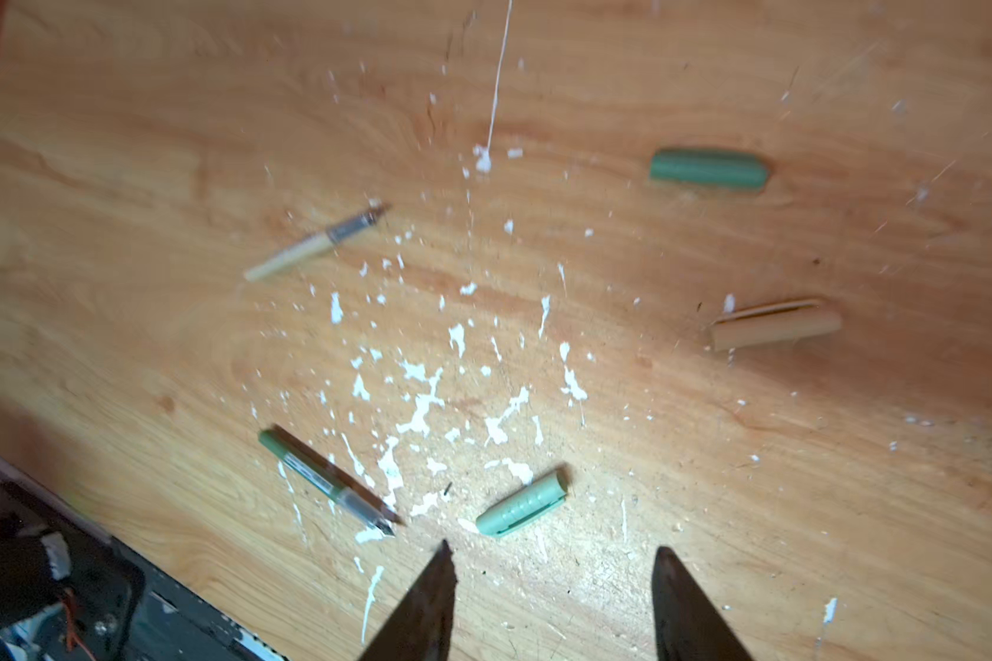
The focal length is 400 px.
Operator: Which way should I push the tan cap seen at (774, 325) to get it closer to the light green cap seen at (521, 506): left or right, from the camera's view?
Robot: Left.
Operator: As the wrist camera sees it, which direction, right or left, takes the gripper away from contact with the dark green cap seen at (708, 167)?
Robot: Left.
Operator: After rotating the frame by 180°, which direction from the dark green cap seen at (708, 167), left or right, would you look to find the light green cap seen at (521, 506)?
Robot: Right.
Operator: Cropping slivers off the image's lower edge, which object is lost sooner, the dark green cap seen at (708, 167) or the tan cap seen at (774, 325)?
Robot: The tan cap.
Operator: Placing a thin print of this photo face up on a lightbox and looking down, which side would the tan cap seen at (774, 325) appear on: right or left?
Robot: Right.
